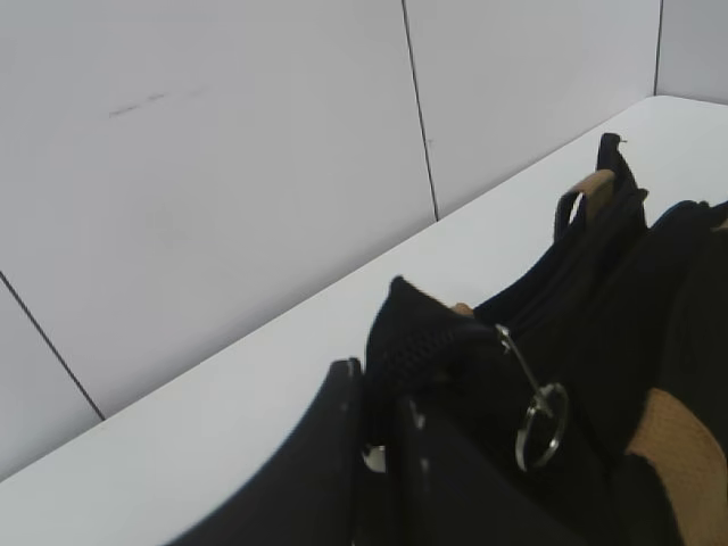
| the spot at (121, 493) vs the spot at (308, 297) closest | The spot at (121, 493). |
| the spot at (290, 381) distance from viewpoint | 17.2 inches. |
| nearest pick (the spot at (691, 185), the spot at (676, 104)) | The spot at (691, 185). |
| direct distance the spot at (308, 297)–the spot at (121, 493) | 9.4 inches. |
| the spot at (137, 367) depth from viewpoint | 18.7 inches. |
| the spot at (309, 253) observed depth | 21.1 inches. |
